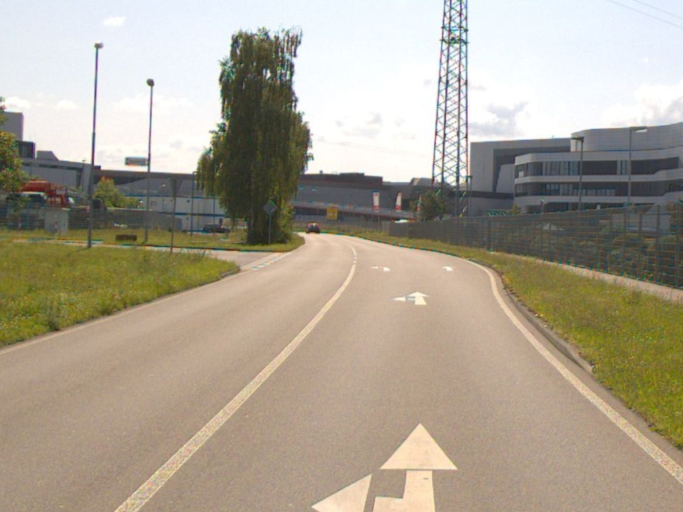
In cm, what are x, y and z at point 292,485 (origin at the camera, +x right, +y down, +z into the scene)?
(-29, 131, 768)

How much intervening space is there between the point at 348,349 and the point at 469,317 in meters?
5.70

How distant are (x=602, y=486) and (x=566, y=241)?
1782 inches

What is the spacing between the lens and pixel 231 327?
19494 millimetres

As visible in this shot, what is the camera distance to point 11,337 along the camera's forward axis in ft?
55.3

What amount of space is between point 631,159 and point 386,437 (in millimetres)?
60058

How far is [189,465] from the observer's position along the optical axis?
8379 millimetres

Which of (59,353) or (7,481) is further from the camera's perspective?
(59,353)

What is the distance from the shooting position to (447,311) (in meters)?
23.1

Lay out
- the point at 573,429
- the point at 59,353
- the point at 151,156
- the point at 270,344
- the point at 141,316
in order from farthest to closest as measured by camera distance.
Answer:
the point at 151,156, the point at 141,316, the point at 270,344, the point at 59,353, the point at 573,429

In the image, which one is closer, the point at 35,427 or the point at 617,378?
the point at 35,427

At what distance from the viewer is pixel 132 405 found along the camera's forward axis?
11.3 meters

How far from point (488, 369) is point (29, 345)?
627 cm

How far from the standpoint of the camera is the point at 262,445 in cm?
904

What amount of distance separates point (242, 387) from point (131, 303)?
1213 cm

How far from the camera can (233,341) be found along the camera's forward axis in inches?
684

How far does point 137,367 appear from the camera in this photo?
1422cm

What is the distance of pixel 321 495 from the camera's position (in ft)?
24.2

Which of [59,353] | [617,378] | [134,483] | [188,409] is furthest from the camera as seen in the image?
[59,353]

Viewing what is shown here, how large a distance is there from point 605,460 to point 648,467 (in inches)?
14.8

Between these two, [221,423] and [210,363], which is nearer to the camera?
[221,423]

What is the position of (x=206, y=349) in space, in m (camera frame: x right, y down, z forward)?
(-1.68, 1.12, 16.25)

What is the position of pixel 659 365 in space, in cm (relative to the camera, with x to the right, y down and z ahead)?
(329, 109, 1291)
